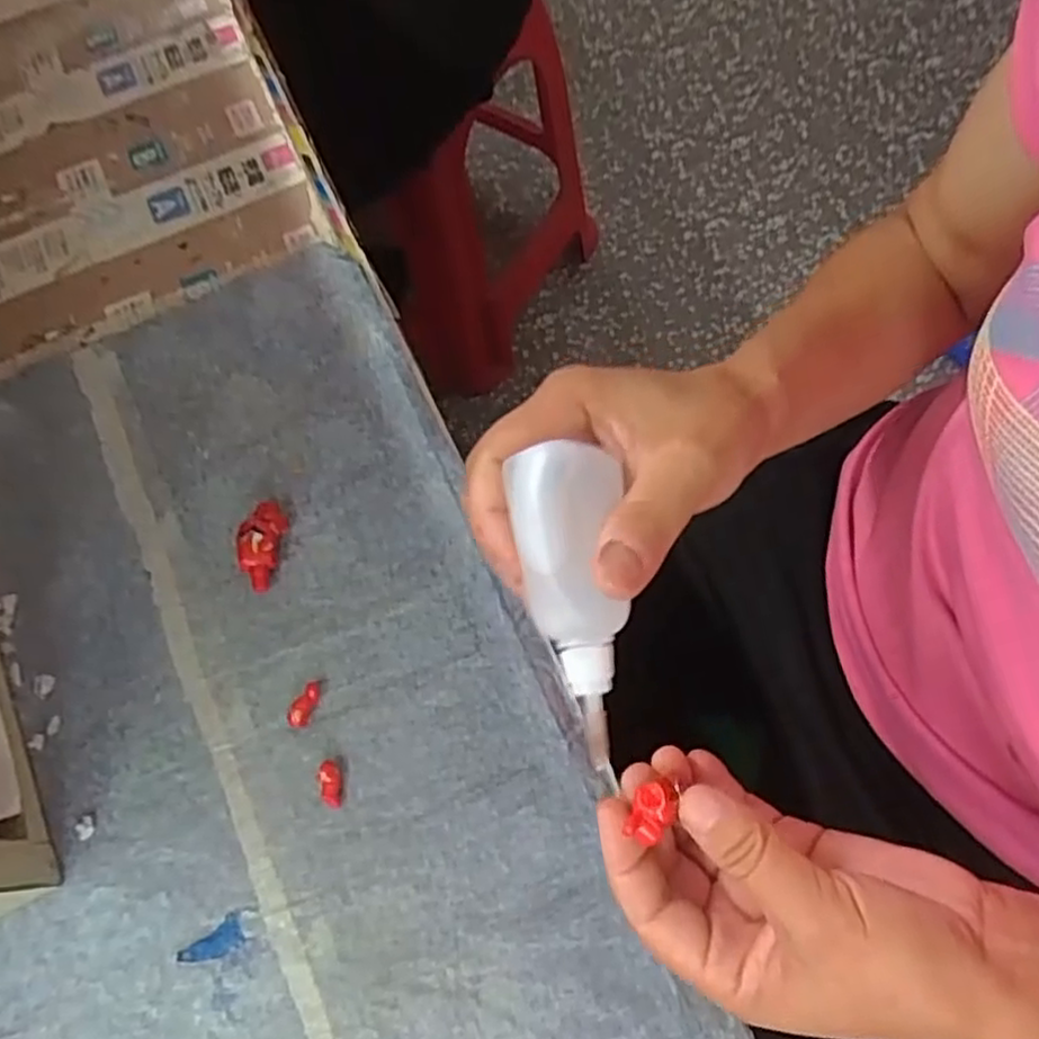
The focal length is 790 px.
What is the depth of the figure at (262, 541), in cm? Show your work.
Opposite edges: (277, 501), (254, 591)
Physical span: about 4.1 cm
Apparent span = sqrt((277 - 254)^2 + (591 - 501)^2) = 93 px
Depth = focal length * physical span / apparent span = 790 * 4.1 / 93 = 34.8 cm
